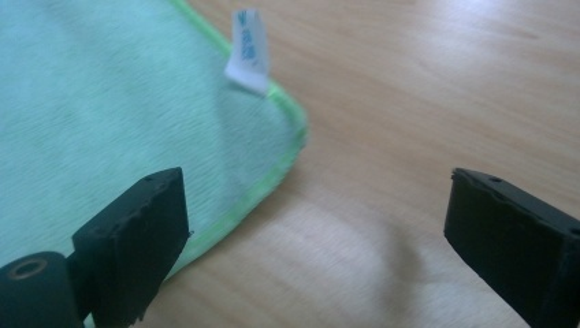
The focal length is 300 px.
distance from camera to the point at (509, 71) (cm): 16
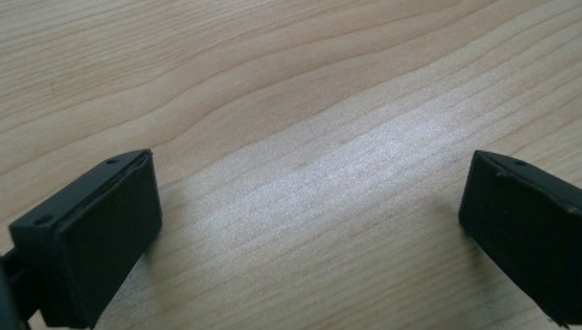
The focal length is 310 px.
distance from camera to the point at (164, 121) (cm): 11
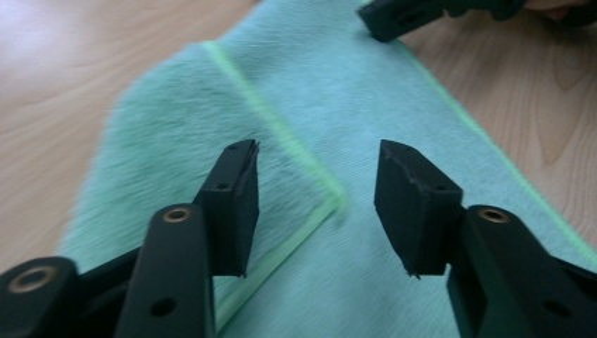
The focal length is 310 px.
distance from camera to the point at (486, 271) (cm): 6
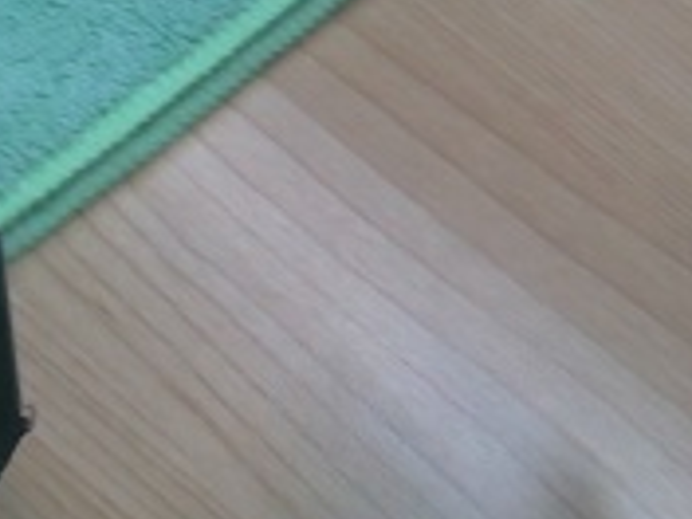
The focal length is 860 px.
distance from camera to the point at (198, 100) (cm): 16
